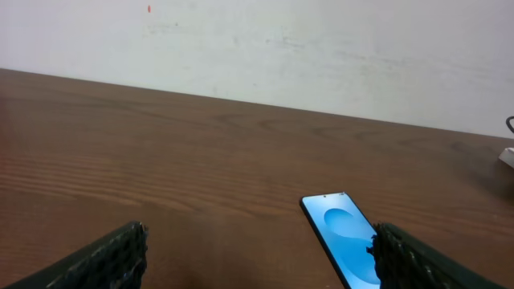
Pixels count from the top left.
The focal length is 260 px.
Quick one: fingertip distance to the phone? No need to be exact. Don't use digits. Twenty-five centimetres
